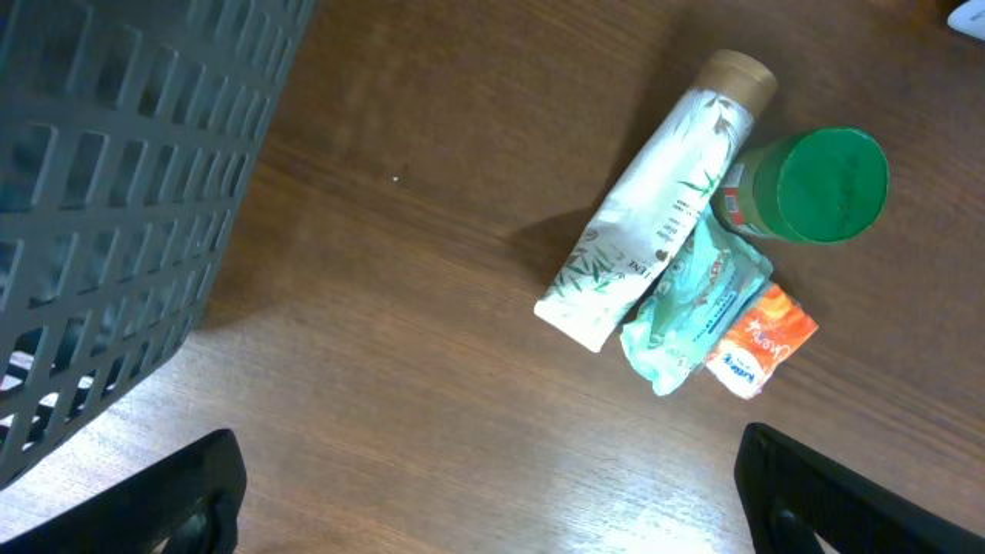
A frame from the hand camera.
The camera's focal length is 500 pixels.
Which side would I find the grey basket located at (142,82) on relative to my fingers, left or right? -> Left!
What forward advance puts the fingertips level with the blue-green packet? (in centimetres) -> 22.5 centimetres.
how much further does the gripper need to advance to be level with the grey basket
(in centimetres) -> The grey basket: 11.4 centimetres.
The gripper must shift which way to line up with the blue-green packet, left or right? -> Looks like right.
What's the lateral misalignment of the lid located at (833,183) relative to the jaws? (in centimetres) -> Roughly 19.2 centimetres right.
